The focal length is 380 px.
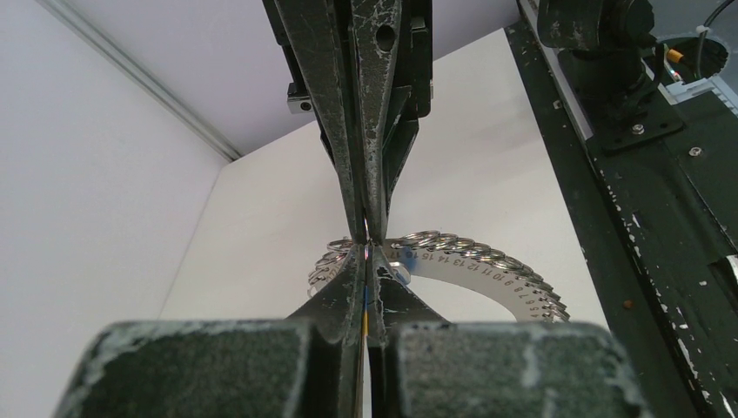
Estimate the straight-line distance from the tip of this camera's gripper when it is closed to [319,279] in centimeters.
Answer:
5.6

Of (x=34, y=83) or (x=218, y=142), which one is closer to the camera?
(x=34, y=83)

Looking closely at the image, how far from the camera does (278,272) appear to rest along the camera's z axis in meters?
0.580

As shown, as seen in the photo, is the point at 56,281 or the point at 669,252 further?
the point at 56,281

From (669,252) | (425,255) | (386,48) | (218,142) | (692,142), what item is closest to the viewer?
(386,48)

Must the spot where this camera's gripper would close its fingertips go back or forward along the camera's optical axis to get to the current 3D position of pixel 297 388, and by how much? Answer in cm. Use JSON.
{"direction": "back", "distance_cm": 11.8}

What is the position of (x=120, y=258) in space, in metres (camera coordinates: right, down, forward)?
(-0.449, 0.082, 0.664)

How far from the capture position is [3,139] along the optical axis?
567 mm

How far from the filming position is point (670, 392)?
26.6 cm

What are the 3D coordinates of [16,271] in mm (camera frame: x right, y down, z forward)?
(-513, 85, 535)

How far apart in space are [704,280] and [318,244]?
0.439 m

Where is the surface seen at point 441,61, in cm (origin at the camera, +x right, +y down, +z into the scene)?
(12.5, -27.0, 67.2)

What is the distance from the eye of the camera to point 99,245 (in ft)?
2.100

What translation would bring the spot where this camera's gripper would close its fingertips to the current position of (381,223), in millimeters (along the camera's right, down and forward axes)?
(6, -13, 7)

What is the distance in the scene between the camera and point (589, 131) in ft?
1.367

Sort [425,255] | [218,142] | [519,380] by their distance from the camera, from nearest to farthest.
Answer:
[519,380] → [425,255] → [218,142]

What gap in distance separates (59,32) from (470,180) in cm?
78.6

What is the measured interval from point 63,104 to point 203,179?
29.0 centimetres

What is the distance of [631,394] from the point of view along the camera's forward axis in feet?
0.098

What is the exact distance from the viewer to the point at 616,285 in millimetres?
325

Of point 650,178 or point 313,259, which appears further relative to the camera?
point 313,259

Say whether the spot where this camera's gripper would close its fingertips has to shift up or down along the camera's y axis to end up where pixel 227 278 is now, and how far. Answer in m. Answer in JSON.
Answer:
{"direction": "down", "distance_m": 0.097}

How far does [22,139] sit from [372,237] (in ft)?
2.334

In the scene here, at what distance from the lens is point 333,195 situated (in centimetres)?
61.5

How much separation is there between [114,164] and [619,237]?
2.651ft

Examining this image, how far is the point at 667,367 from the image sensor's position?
27.6cm

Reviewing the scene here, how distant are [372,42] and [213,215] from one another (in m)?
0.753
